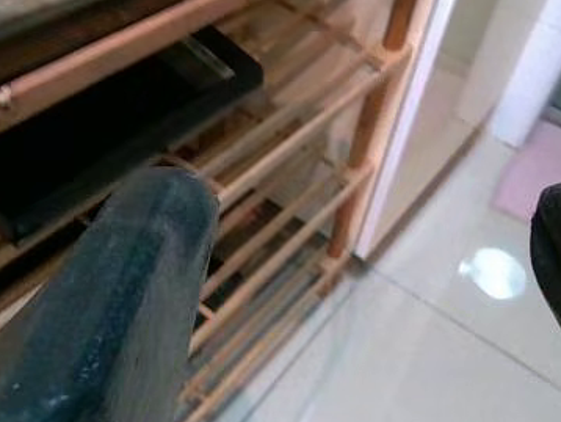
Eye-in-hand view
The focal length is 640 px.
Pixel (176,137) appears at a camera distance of 51.1 cm.
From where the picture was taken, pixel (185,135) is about 52.0 cm away.
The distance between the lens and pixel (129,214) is 8.0 cm.
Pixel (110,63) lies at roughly 30.6 cm from the camera.
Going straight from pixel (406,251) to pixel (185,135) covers 62.3 cm.
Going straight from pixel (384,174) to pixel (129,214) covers 77.7 cm.
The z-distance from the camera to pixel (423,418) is 89.4 cm.
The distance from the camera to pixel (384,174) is 83.8 cm.
